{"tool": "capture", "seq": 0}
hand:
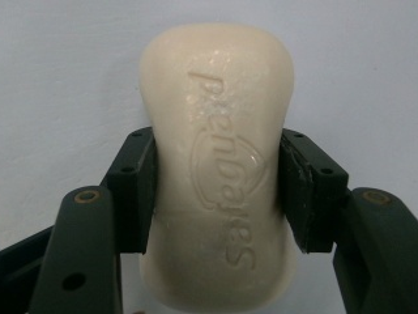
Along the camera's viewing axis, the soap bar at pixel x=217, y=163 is 75 mm out.
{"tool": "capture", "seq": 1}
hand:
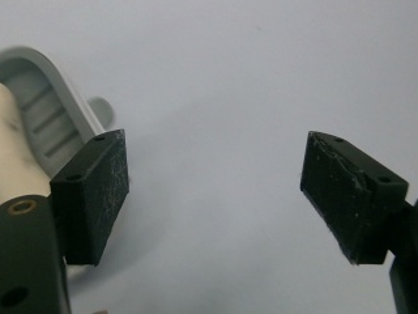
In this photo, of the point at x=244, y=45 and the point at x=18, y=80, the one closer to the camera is the point at x=18, y=80.
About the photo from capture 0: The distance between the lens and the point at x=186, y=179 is 75 mm.
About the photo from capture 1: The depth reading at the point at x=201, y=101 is 229 mm.
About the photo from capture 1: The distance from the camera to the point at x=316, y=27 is 288 mm.
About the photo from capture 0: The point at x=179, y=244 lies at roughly 77 mm from the camera.
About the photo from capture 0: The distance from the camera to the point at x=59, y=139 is 112 mm.
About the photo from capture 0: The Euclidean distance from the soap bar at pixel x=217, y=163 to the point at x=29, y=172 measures 83 mm.
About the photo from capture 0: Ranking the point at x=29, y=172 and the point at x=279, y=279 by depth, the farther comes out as the point at x=29, y=172.
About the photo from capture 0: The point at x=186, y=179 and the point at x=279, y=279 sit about 39 mm from each other.
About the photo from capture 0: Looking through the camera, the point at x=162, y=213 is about 79 mm away.
